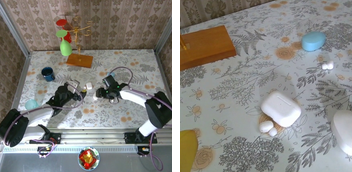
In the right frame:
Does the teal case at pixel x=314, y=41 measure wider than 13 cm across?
No.
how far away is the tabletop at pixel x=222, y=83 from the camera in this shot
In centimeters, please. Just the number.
30.0
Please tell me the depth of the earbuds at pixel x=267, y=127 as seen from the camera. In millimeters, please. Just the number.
223
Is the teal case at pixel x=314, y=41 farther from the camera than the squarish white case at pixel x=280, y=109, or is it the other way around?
teal case
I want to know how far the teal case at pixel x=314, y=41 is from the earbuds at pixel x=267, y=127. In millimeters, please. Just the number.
219
